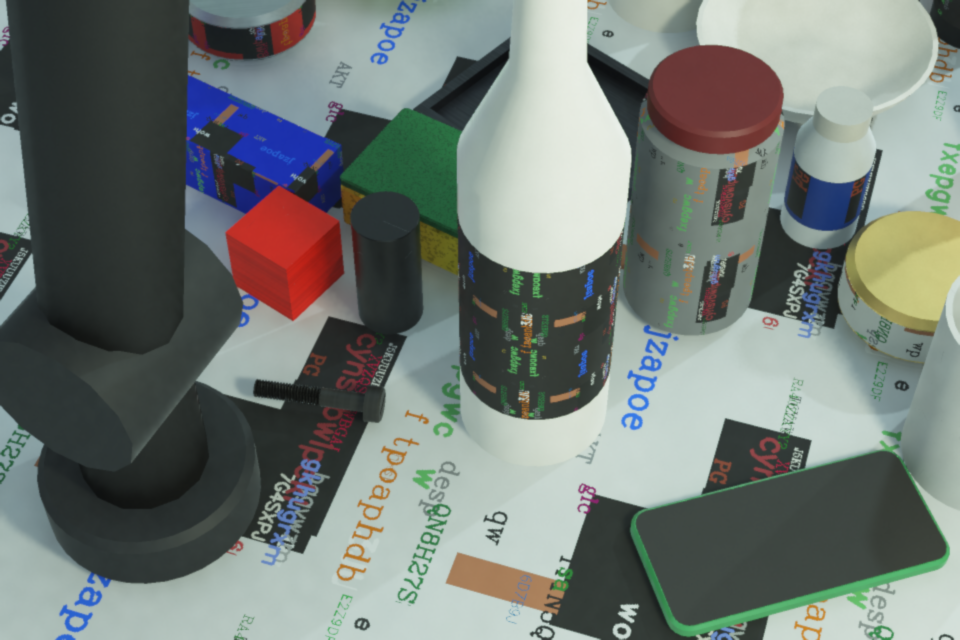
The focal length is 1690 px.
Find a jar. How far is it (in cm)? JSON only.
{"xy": [701, 188], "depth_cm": 81.4}
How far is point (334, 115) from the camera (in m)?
1.017
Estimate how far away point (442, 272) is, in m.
0.937
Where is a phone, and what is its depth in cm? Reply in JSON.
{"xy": [787, 542], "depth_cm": 81.7}
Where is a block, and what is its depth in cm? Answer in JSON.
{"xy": [285, 252], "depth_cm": 88.9}
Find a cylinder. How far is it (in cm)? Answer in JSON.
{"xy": [387, 261], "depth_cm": 86.3}
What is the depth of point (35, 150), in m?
0.607
